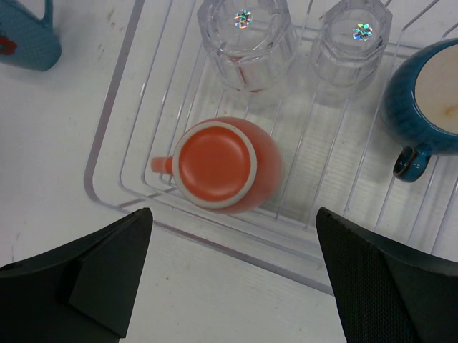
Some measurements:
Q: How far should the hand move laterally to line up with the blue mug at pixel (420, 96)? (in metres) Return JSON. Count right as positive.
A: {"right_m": 0.129}
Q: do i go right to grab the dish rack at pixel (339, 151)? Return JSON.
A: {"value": true}
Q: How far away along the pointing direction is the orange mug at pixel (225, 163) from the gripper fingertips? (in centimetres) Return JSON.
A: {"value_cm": 4.0}
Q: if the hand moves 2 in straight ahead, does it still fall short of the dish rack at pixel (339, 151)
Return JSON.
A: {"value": true}
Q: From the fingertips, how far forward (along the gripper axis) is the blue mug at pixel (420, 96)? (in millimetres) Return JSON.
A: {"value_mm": 83}
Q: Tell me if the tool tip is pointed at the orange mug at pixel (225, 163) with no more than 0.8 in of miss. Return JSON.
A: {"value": true}
